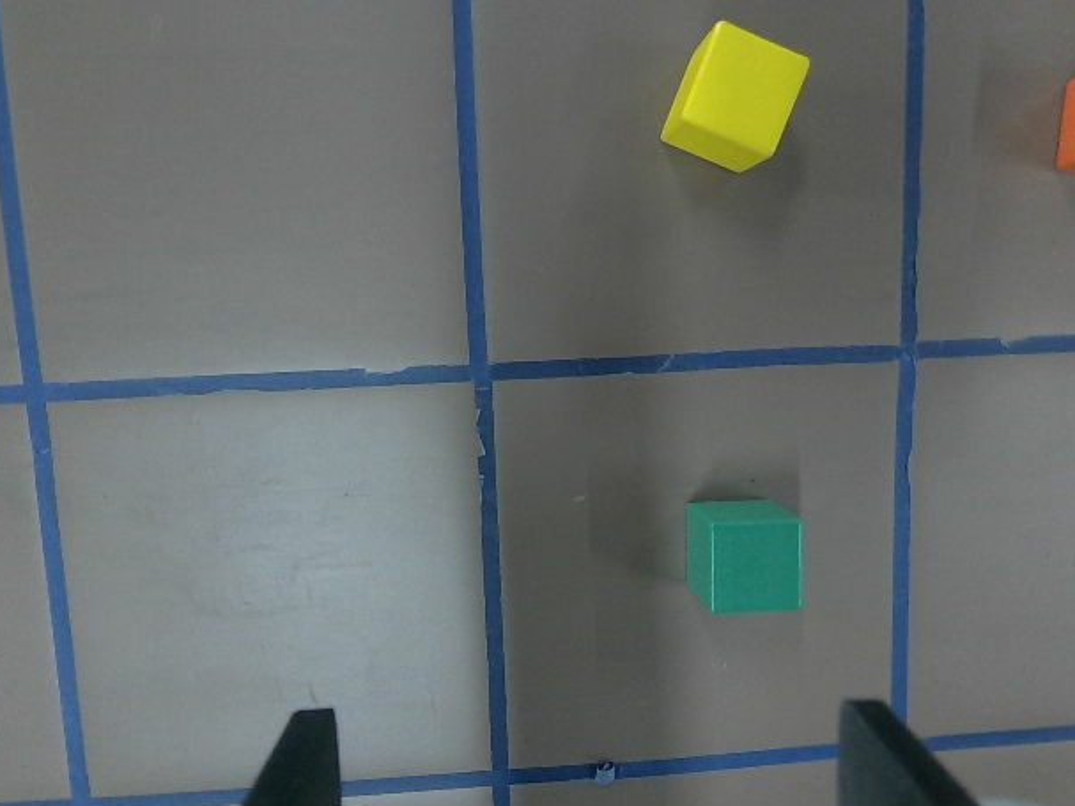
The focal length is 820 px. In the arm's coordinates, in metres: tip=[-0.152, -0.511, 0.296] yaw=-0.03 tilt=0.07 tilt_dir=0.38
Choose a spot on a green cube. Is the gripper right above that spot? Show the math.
Green cube: pixel (744, 544)
Going straight down, the gripper lands at: (509, 487)
Gap right in the image ≈ 0.117 m
Gap up in the image ≈ -0.027 m
Image right, in the arm's axes = (cos(yaw), sin(yaw)) = (cos(-0.03), sin(-0.03)) = (1.000, -0.030)
Image up, in the arm's axes = (-sin(yaw), cos(yaw)) = (0.030, 1.000)
Move = gap right × image right + gap up × image up = 0.117 × (1.000, -0.030) + (-0.027) × (0.030, 1.000) = (0.116, -0.031) m
Target = tip + move = (-0.152, -0.511) + (0.116, -0.031) = (-0.036, -0.542) m
Length of the move = √(0.116² + (-0.031)²) = 0.120 m
Lined up (within 0.02 m)? 0.120 ≥ 0.02, so no
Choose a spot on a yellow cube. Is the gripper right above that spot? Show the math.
Yellow cube: pixel (739, 87)
Going straight down, the gripper lands at: (509, 487)
Gap right in the image ≈ 0.112 m
Gap up in the image ≈ 0.196 m
Image right, in the arm's axes = (cos(yaw), sin(yaw)) = (cos(-0.03), sin(-0.03)) = (1.000, -0.030)
Image up, in the arm's axes = (-sin(yaw), cos(yaw)) = (0.030, 1.000)
Move = gap right × image right + gap up × image up = 0.112 × (1.000, -0.030) + 0.196 × (0.030, 1.000) = (0.118, 0.193) m
Target = tip + move = (-0.152, -0.511) + (0.118, 0.193) = (-0.034, -0.318) m
Length of the move = √(0.118² + 0.193²) = 0.226 m
Lined up (within 0.02 m)? 0.226 ≥ 0.02, so no
